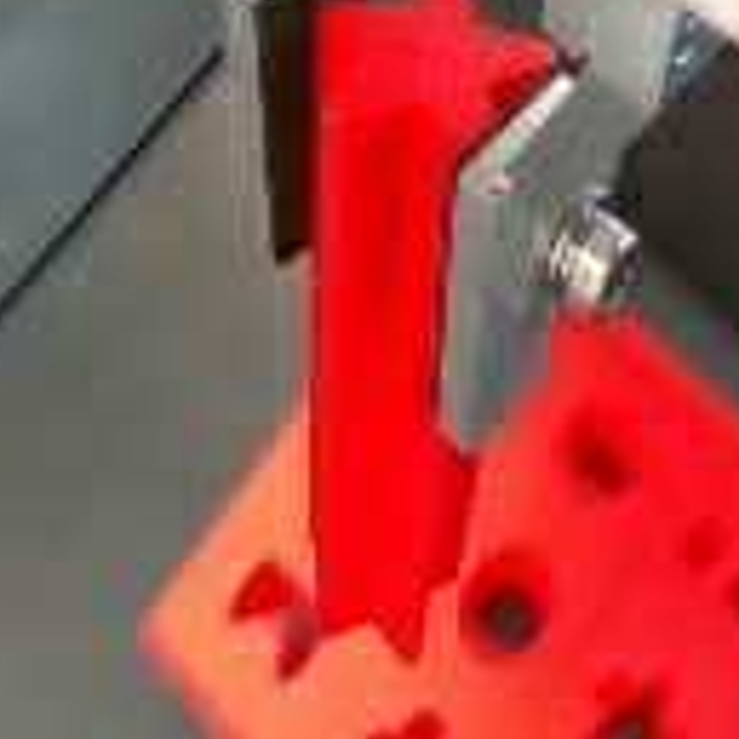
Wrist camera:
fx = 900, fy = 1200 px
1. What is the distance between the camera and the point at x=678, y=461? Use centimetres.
Roughly 40.2 centimetres from the viewpoint.
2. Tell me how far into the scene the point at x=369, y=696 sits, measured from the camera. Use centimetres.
Roughly 38.2 centimetres.
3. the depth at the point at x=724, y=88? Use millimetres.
I'd estimate 413 millimetres.
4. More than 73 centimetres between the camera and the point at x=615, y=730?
Nope
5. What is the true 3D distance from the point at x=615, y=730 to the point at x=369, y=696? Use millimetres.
Looks like 113 millimetres.
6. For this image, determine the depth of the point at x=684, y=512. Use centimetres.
Close to 39.4 centimetres.
